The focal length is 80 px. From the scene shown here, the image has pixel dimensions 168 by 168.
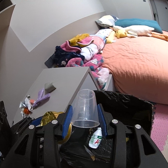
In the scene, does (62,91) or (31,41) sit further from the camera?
(31,41)

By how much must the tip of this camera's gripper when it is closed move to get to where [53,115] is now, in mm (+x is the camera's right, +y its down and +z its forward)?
(-63, 20, 14)

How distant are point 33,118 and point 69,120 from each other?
0.138m

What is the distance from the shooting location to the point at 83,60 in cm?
63.3

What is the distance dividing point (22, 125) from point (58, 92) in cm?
23.6

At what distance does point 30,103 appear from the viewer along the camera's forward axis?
0.389m

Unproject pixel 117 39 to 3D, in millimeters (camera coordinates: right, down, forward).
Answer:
(518, -712, 1028)

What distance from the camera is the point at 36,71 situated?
23.96 inches

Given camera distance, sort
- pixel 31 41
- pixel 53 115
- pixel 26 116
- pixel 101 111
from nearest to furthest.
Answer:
pixel 101 111 < pixel 53 115 < pixel 26 116 < pixel 31 41

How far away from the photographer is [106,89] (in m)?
0.636

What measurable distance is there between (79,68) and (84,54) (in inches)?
12.74

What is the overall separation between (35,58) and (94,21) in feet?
4.502

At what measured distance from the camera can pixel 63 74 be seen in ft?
1.434

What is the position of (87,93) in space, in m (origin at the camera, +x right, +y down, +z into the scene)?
(0.006, 0.015, 0.123)

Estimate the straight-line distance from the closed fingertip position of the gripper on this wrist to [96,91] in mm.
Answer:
266

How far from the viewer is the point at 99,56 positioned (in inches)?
29.29

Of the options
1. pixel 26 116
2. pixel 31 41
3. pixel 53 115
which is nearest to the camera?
pixel 53 115

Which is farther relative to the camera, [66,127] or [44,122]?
[44,122]

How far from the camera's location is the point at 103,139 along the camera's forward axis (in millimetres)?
381

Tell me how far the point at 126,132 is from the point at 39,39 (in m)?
0.814

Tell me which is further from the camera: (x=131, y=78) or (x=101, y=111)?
(x=131, y=78)

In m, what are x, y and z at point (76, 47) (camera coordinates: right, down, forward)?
(-0.062, -0.291, 0.578)

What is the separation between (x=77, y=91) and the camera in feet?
1.094

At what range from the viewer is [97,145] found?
0.353 meters

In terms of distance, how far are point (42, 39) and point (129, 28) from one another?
4.303 ft

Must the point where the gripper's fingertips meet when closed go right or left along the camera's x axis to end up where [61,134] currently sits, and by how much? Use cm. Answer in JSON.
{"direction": "left", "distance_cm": 2.4}

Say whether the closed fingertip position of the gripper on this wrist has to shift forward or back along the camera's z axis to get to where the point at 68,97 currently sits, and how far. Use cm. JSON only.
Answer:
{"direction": "forward", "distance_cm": 18.5}
